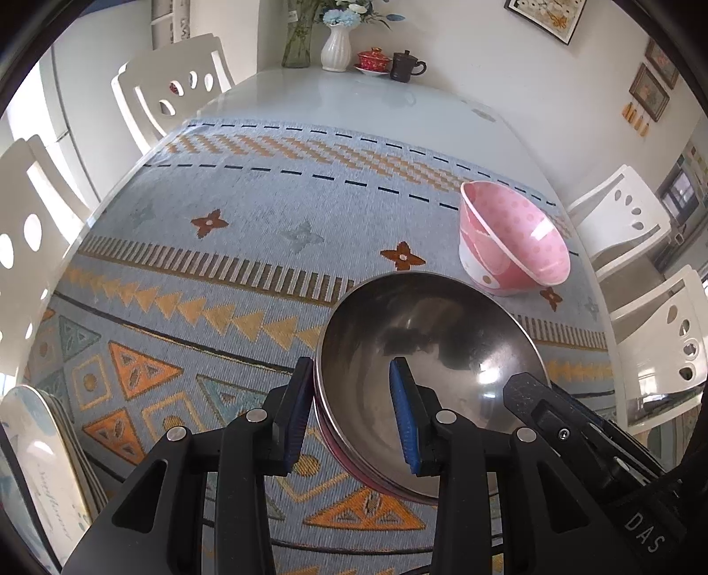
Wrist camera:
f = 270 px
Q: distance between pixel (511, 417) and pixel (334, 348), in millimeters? Roughly 105 mm in a straight line.
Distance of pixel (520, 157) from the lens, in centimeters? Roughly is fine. Pixel (520, 157) sits about 49 cm away.
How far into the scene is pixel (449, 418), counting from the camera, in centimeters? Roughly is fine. Looks like 8 cm.
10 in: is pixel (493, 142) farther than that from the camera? yes
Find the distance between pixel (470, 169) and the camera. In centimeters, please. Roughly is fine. Estimated at 39 cm.
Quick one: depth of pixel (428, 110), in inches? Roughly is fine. It's roughly 20 in from the lens.
